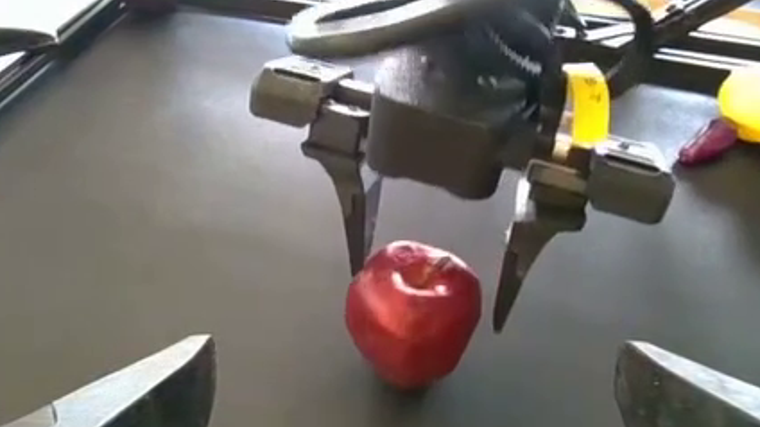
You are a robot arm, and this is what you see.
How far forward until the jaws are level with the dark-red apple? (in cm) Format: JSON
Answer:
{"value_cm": 14.7}
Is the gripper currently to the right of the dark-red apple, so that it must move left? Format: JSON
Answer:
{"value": false}
